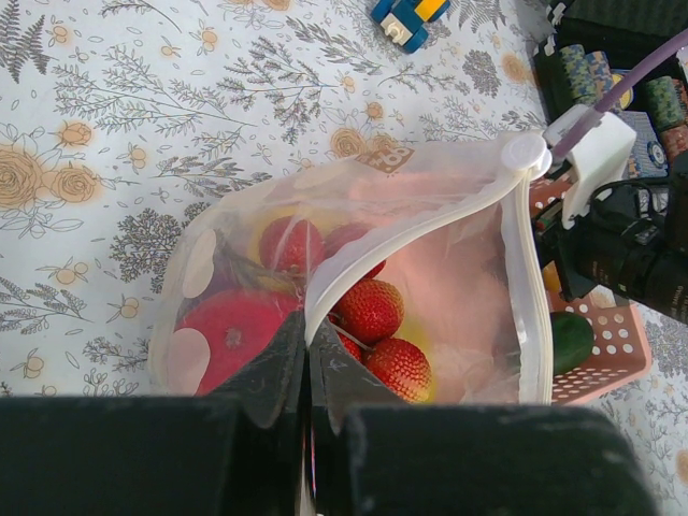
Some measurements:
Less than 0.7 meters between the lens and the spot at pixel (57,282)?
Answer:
yes
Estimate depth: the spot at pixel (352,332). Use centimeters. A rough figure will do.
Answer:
26 centimeters
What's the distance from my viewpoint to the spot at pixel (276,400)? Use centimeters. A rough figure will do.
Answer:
8 centimeters
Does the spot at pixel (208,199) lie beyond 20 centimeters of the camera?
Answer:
yes
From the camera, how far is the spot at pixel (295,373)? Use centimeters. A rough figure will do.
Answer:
9 centimeters
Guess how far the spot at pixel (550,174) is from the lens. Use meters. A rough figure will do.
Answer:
0.33 meters
